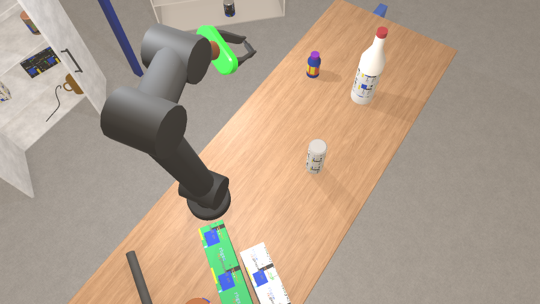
the can near (316,155) observed depth: 42 inches
the bottle near (313,65) observed depth: 52 inches
point (263,76) observed depth: 96 inches
point (176,174) observed depth: 32 inches
point (321,17) observed depth: 60 inches
